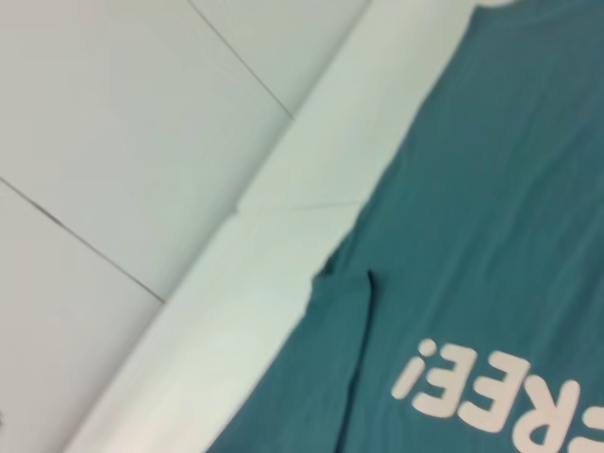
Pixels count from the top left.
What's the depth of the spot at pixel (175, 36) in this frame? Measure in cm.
87.8 centimetres
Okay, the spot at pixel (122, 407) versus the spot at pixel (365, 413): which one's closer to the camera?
the spot at pixel (365, 413)
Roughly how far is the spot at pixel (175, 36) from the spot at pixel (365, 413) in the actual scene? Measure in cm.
66.7 centimetres
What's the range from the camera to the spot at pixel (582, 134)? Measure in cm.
47.2 centimetres
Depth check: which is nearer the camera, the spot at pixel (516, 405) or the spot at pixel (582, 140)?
the spot at pixel (516, 405)
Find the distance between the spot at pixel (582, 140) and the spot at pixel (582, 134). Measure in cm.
0.7 centimetres
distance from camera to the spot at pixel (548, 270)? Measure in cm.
40.5 centimetres
